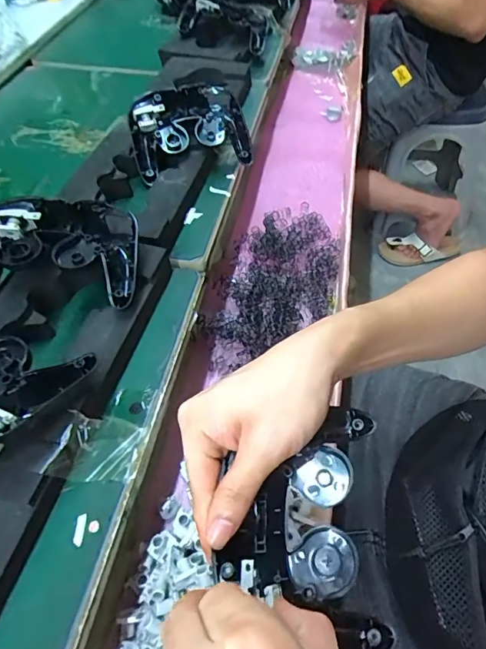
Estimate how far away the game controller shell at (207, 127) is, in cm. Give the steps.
Opposite edges: (132, 144), (244, 119)
Physical size ≈ 14.1 cm
Apparent size = √((244 − 132)² + (144 − 119)²) = 115 px
Focal length ≈ 430 px
Distance = focal length × physical size / apparent size = 430 × 14.1 / 115 = 52.7 cm
